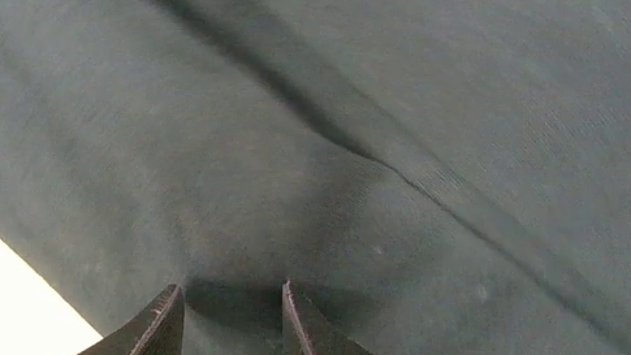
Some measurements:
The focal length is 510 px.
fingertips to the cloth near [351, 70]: 70 millimetres
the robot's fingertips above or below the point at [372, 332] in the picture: above
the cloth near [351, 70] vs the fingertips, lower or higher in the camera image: higher
